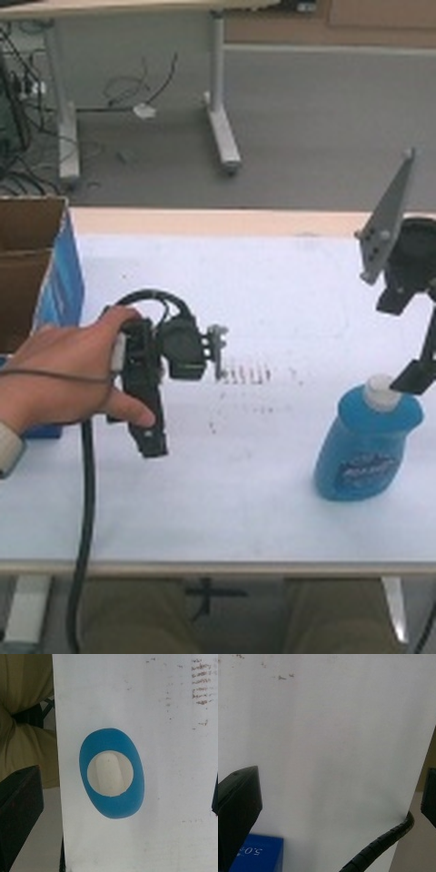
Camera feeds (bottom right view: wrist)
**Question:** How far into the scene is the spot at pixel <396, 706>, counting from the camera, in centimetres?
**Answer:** I'd say 20.1 centimetres.

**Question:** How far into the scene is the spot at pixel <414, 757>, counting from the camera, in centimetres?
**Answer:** The spot at pixel <414, 757> sits about 21.5 centimetres away.

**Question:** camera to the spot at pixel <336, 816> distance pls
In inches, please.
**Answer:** Looks like 9.2 inches.

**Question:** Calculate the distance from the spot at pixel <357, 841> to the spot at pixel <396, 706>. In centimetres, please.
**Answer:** 16.4 centimetres

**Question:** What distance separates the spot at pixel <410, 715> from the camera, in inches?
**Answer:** It's 8.0 inches away.

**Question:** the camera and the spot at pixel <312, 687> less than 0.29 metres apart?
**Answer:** Yes.

